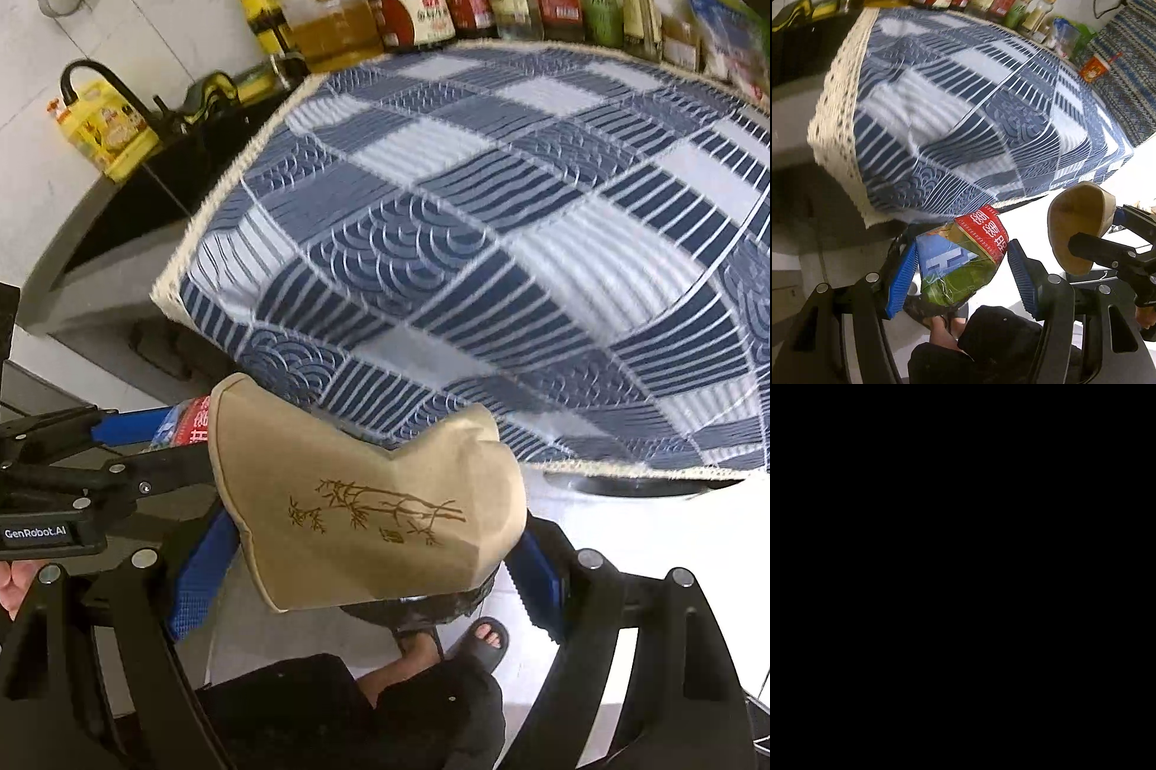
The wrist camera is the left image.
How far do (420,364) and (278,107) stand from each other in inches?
18.31

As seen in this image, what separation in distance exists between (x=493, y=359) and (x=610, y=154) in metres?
0.161

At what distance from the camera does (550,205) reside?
15.6 cm

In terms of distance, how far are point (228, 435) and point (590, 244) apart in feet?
0.541

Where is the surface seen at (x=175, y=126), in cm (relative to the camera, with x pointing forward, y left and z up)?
(47.9, 39.2, 50.5)

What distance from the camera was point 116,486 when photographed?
105 millimetres

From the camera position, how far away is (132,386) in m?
0.655

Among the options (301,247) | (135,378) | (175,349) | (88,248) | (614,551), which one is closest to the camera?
(301,247)

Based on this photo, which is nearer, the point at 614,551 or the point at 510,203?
the point at 510,203

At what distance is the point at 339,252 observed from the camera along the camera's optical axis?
17.9 centimetres

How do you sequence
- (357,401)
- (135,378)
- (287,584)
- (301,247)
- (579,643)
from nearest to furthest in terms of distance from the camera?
(579,643), (287,584), (301,247), (357,401), (135,378)

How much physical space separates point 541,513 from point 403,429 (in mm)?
723

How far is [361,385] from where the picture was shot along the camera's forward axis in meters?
0.281

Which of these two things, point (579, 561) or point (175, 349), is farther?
point (175, 349)

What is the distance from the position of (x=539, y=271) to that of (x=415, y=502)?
4.64 inches

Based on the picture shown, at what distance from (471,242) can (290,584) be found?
15.5 cm

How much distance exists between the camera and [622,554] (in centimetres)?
74.1

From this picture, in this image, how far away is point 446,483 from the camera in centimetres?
8.0

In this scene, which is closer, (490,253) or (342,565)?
(342,565)

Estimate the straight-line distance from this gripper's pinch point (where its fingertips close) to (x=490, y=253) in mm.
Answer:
114

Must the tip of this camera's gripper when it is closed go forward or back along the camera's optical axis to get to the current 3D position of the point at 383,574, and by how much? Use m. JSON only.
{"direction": "back", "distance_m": 0.046}

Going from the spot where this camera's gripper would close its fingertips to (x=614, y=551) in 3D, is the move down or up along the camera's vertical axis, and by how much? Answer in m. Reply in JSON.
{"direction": "down", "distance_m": 0.396}

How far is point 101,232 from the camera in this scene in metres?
0.460

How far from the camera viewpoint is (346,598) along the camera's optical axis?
8.9 cm

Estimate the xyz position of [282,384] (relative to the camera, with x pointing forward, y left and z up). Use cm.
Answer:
(27.4, 7.9, 0.0)

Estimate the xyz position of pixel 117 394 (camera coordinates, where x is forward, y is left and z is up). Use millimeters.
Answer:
(621, 565, -16)

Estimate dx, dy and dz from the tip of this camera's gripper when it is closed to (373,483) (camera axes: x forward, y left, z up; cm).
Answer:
(-5.1, -0.4, 1.8)
